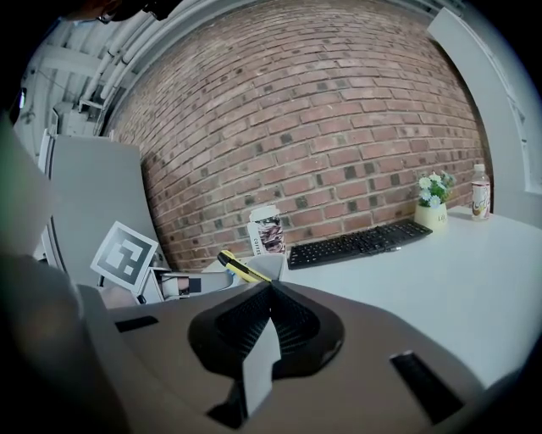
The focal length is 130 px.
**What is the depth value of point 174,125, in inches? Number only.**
18.6

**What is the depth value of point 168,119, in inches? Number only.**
18.6

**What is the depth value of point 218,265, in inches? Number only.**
19.7

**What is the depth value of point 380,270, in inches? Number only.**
8.6

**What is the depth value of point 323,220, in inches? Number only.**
17.0

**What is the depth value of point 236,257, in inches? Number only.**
21.2

